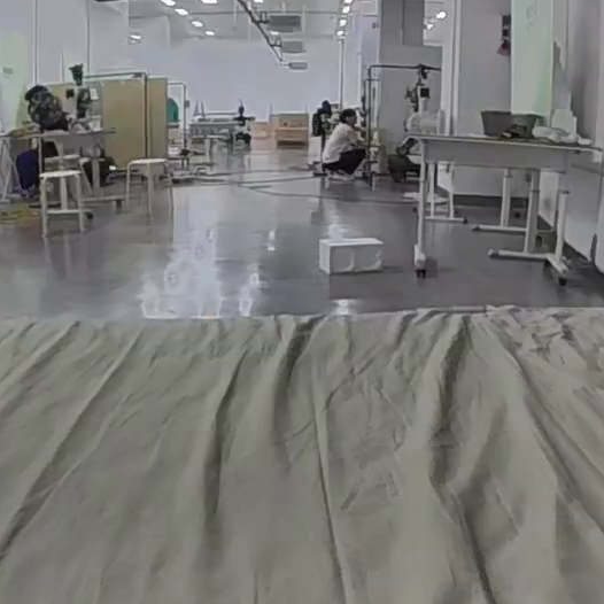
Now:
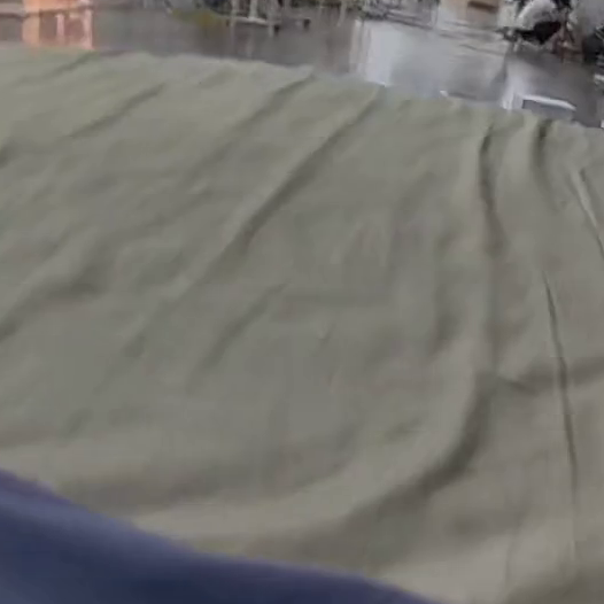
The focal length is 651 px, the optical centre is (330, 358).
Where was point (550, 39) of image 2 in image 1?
[358, 167]
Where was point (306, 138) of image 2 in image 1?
[45, 441]
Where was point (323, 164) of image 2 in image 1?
[53, 482]
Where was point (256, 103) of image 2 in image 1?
[7, 395]
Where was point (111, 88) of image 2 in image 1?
out of view
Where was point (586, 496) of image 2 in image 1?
out of view
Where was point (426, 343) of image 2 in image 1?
out of view
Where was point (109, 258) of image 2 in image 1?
out of view
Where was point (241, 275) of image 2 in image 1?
out of view
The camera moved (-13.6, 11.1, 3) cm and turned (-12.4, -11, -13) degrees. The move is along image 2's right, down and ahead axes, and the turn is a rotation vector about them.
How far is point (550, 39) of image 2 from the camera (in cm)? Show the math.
Same point in image 1: (358, 167)
Lens distortion: too large to triangulate
Estimated depth ≈ 600.0 cm
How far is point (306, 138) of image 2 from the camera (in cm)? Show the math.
Same point in image 1: (45, 441)
Lens distortion: too large to triangulate
Estimated depth ≈ 61.9 cm
